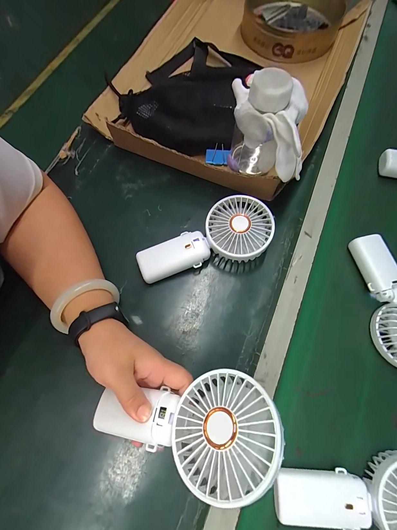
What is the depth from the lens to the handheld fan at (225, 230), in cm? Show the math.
Opposite edges: (136, 253), (274, 221)
True size across the line of sight ≈ 19.2 cm
Size in pixels = √((274 - 136)² + (253 - 221)²) = 142 px
Focal length ≈ 250 px
Distance from the camera = focal length · true size / size in pixels = 250 · 19.2 / 142 = 33.8 cm
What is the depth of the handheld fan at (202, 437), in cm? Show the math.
Opposite edges: (93, 426), (282, 426)
True size across the line of sight ≈ 17.7 cm
Size in pixels = 282 - 93 = 189 px
Distance from the camera = focal length · true size / size in pixels = 250 · 17.7 / 189 = 23.4 cm
